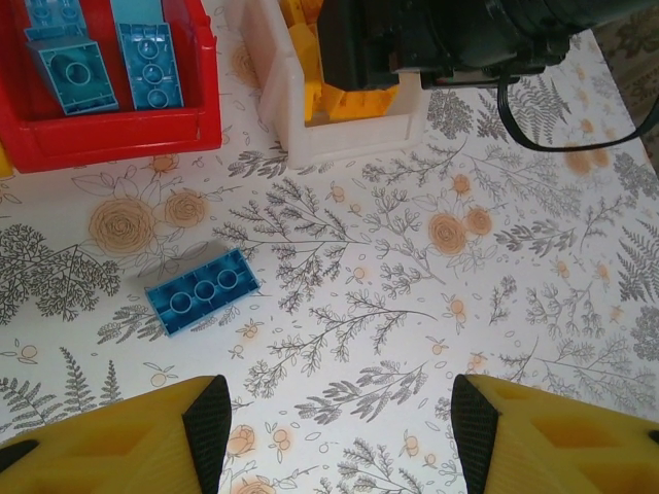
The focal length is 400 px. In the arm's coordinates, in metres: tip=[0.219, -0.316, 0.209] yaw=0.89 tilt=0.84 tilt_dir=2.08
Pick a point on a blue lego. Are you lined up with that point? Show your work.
Blue lego: pixel (69, 64)
Where the gripper would land, going straight down: (228, 383)
Offset right in the image: about -0.111 m
Offset up in the image: about 0.182 m
Image right, in the arm's axes = (cos(yaw), sin(yaw)) = (cos(0.89), sin(0.89)) = (0.629, 0.777)
Image up, in the arm's axes = (-sin(yaw), cos(yaw)) = (-0.777, 0.629)
Move = offset right * image right + offset up * image up = -0.111 * (0.629, 0.777) + 0.182 * (-0.777, 0.629) = (-0.211, 0.028) m
Target = tip + move = (0.219, -0.316) + (-0.211, 0.028) = (0.008, -0.288) m
Length of the move = sqrt((-0.211)^2 + 0.028^2) = 0.213 m
Lined up (within 0.02 m)? 0.213 >= 0.02, so no
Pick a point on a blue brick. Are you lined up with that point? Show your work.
Blue brick: pixel (188, 298)
Where the gripper would land, going straight down: (228, 383)
Offset right in the image: about -0.030 m
Offset up in the image: about 0.052 m
Image right, in the arm's axes = (cos(yaw), sin(yaw)) = (cos(0.89), sin(0.89)) = (0.629, 0.777)
Image up, in the arm's axes = (-sin(yaw), cos(yaw)) = (-0.777, 0.629)
Move = offset right * image right + offset up * image up = -0.030 * (0.629, 0.777) + 0.052 * (-0.777, 0.629) = (-0.059, 0.009) m
Target = tip + move = (0.219, -0.316) + (-0.059, 0.009) = (0.160, -0.307) m
Length of the move = sqrt((-0.059)^2 + 0.009^2) = 0.060 m
Lined up (within 0.02 m)? 0.060 >= 0.02, so no
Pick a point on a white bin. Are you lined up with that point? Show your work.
White bin: pixel (323, 143)
Where the gripper would land, going straight down: (228, 383)
Offset right in the image: about 0.052 m
Offset up in the image: about 0.167 m
Image right, in the arm's axes = (cos(yaw), sin(yaw)) = (cos(0.89), sin(0.89)) = (0.629, 0.777)
Image up, in the arm's axes = (-sin(yaw), cos(yaw)) = (-0.777, 0.629)
Move = offset right * image right + offset up * image up = 0.052 * (0.629, 0.777) + 0.167 * (-0.777, 0.629) = (-0.097, 0.145) m
Target = tip + move = (0.219, -0.316) + (-0.097, 0.145) = (0.122, -0.171) m
Length of the move = sqrt((-0.097)^2 + 0.145^2) = 0.174 m
Lined up (within 0.02 m)? 0.174 >= 0.02, so no
